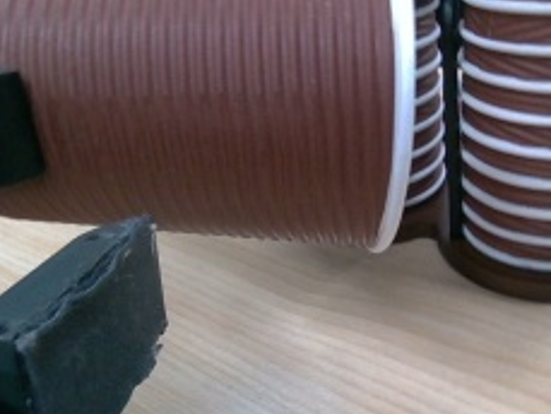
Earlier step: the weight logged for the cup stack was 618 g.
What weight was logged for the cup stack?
618 g
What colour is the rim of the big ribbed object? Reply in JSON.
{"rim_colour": "white"}
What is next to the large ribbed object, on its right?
Brown stacks with white rings are next to it on the right.
Quick one: depth of point (470, 280)?
24.1 cm
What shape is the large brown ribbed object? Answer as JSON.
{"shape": "roughly cylindrical"}
Which one is more in the foreground, point (37, 258) or point (287, 10)?
point (287, 10)
The single cup at (172, 90) vs point (311, 282), which is nearer the lens?
the single cup at (172, 90)
